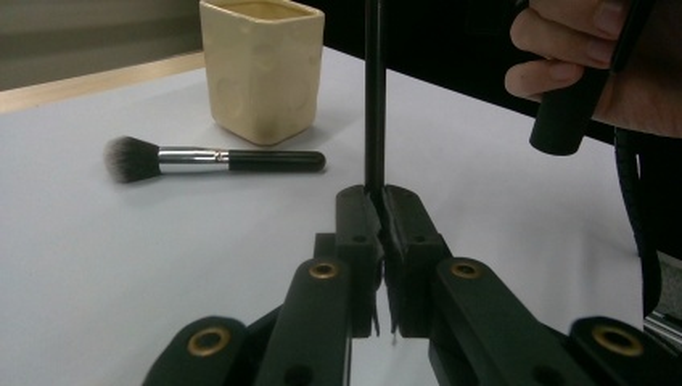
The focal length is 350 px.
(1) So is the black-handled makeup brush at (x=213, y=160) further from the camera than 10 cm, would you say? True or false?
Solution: true
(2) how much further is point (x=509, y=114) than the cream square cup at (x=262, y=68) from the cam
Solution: 18.7 cm
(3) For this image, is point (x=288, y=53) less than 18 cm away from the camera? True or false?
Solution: false
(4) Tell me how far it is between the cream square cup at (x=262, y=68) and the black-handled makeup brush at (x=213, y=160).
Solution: 8.1 cm
